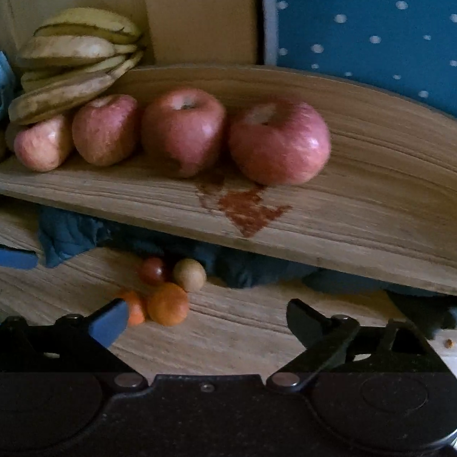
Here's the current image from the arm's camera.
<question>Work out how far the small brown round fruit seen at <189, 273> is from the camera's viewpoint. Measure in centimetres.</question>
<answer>19.9 centimetres</answer>
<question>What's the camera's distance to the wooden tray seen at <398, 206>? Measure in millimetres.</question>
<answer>164 millimetres</answer>
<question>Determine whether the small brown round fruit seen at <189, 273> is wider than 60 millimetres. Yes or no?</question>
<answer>no</answer>
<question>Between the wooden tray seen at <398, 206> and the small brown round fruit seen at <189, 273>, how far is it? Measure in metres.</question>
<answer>0.168 metres</answer>
